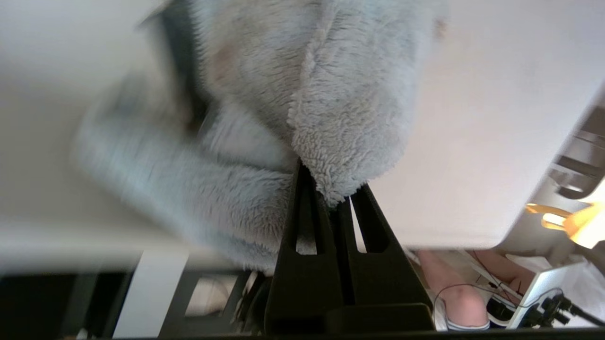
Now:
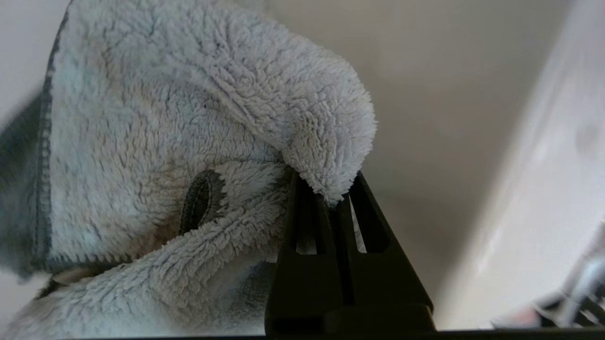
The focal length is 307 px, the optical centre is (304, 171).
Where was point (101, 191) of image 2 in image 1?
out of view
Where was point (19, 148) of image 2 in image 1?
out of view
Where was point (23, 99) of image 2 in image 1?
out of view
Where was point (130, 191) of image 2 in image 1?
out of view
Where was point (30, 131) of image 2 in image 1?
out of view
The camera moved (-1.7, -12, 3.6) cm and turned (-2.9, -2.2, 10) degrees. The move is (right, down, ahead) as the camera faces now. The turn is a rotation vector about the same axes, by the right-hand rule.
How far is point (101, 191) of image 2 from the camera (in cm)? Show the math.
In image 1: out of view, so can't triangulate
Depth by eye ≈ 12.4 cm
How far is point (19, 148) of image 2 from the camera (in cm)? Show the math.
In image 1: out of view, so can't triangulate
Depth by eye ≈ 11.7 cm
